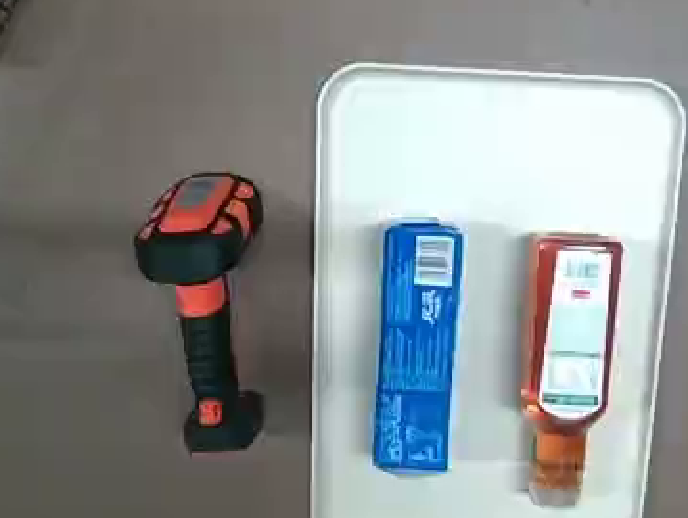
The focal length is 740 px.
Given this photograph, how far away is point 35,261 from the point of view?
602mm

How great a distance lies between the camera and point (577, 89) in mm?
528

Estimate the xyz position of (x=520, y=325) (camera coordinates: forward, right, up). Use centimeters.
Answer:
(55.3, 13.5, -5.0)

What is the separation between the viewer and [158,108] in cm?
57.4

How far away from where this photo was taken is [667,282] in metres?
0.533

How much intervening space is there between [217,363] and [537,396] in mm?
220

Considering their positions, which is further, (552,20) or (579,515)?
(579,515)

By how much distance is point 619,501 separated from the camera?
21.90 inches

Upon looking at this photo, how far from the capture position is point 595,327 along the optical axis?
0.485 m

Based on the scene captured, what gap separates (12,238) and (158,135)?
0.140 m

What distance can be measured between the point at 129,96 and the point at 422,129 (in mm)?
215

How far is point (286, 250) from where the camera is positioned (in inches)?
22.55

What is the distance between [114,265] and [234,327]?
10.2 centimetres

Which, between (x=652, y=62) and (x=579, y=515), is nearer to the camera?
(x=652, y=62)

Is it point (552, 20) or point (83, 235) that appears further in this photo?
point (83, 235)

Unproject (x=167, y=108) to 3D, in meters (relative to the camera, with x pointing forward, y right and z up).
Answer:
(0.573, -0.126, 0.108)

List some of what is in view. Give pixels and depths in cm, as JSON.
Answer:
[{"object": "tray", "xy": [501, 119], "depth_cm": 53.8}, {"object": "Oreo cookies", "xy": [420, 344], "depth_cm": 50.8}, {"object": "Oriental Leaf beverage", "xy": [570, 357], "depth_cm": 49.0}, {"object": "barcode scanner", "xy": [206, 307], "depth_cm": 50.2}]

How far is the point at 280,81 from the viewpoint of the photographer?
558 mm
